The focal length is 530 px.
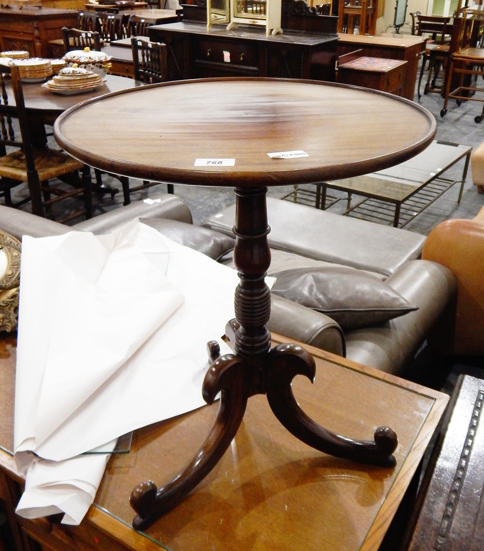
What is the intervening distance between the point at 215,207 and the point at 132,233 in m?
2.17

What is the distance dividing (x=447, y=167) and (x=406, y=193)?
52 centimetres

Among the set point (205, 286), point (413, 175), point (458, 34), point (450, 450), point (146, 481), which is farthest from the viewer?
point (458, 34)

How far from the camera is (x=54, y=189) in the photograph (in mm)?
3271

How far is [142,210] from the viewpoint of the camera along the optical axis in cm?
195

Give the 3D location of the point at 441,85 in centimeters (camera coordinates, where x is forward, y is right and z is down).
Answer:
(637, 243, -231)

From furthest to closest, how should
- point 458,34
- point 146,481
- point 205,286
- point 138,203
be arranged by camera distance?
point 458,34, point 138,203, point 205,286, point 146,481

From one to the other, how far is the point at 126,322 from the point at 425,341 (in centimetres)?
138

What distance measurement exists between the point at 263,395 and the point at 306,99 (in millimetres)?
579

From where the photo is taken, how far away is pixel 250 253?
803 mm

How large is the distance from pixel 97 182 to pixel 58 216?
1.63ft

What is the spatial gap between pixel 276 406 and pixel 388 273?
1054 millimetres

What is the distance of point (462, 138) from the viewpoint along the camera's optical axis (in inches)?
184

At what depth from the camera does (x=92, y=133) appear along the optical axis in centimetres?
77

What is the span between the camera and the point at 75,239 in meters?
1.18

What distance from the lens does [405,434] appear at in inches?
36.7

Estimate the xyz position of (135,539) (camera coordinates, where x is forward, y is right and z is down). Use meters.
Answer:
(0.78, -0.16, 0.39)

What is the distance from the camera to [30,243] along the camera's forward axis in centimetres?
116

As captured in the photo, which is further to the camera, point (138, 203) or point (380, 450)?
point (138, 203)

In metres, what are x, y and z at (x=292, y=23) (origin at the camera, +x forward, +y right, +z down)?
(4.22, 0.40, -2.03)

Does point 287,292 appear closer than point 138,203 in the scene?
Yes

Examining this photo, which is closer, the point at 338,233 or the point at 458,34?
the point at 338,233

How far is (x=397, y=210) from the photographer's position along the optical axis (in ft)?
8.47
